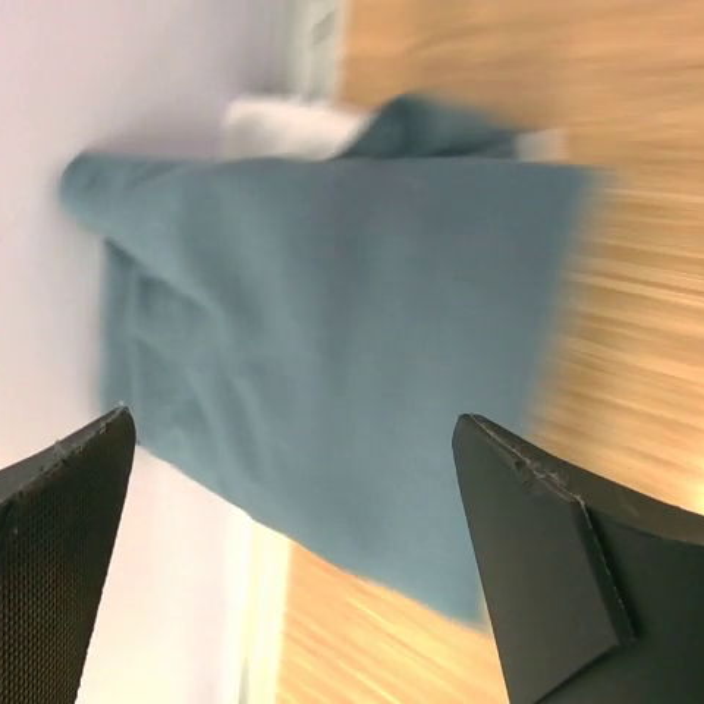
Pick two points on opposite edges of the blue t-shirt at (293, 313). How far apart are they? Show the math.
Physical span ≈ 21.0 cm
Opposite edges: (242, 510), (346, 111)
Span in the image = sqrt((346 - 242)^2 + (510 - 111)^2) = 412 px
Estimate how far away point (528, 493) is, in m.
0.10
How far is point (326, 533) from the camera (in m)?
0.27
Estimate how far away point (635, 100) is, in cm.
21.6
